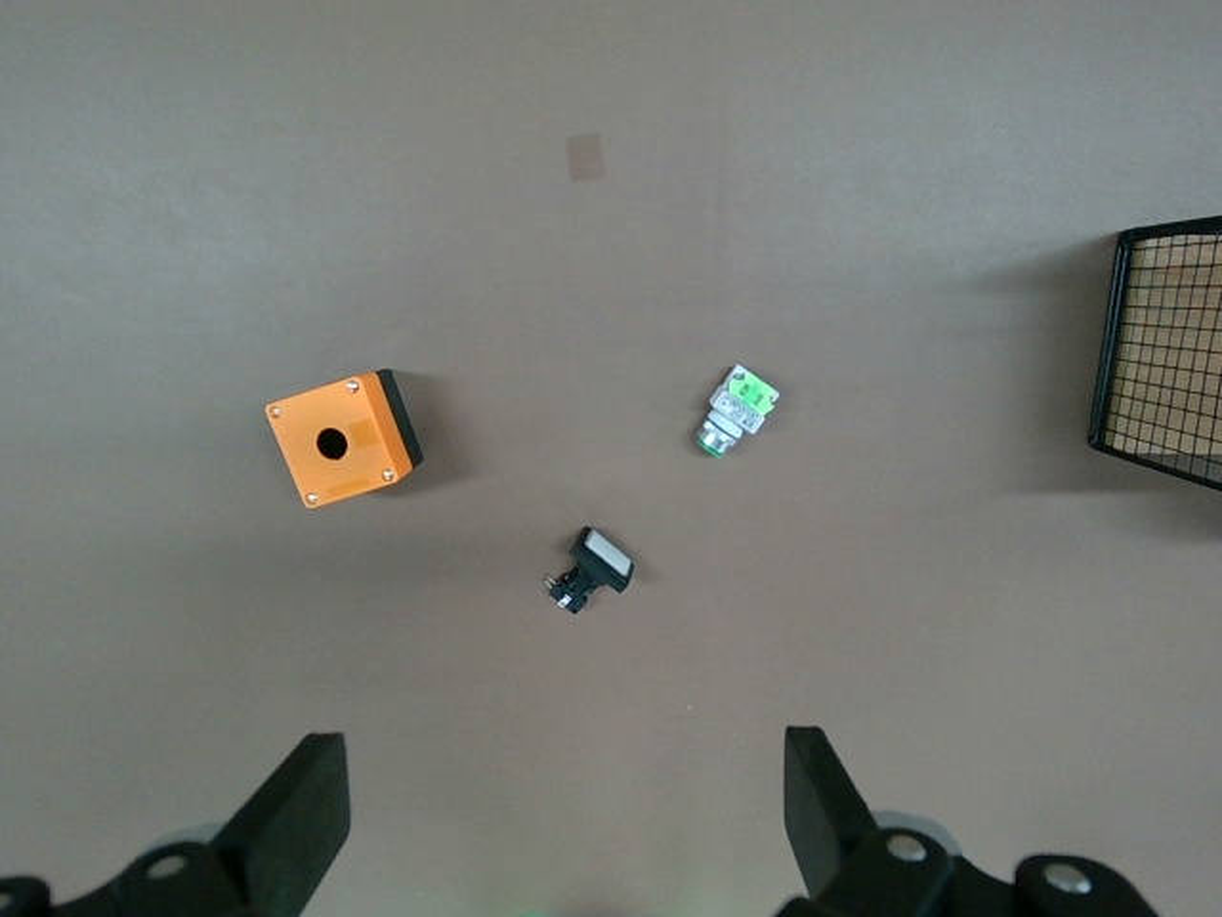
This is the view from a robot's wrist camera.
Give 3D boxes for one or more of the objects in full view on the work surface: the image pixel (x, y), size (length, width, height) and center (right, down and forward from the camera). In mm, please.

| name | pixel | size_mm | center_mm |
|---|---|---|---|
| orange square box | [348, 436] | [79, 77, 64] | [-185, -18, 537] |
| black switch component | [600, 562] | [64, 48, 34] | [-18, 89, 569] |

